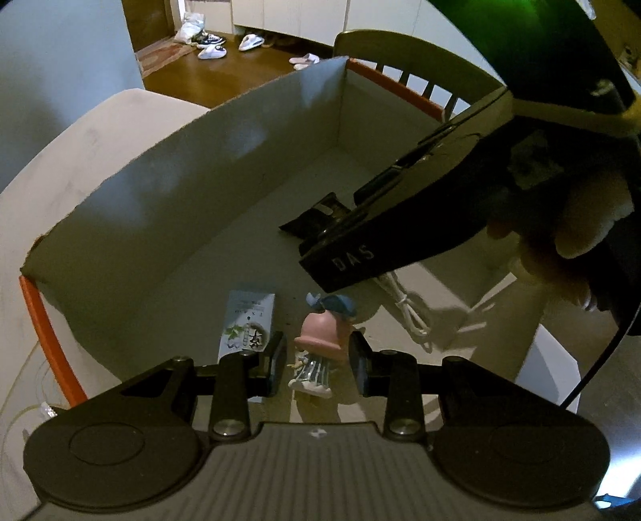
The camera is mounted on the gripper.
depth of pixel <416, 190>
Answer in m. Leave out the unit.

0.078

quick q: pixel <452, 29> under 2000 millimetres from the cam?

yes

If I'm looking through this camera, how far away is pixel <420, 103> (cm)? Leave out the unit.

18.7

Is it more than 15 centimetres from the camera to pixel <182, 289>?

yes

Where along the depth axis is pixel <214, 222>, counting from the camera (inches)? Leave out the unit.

9.1

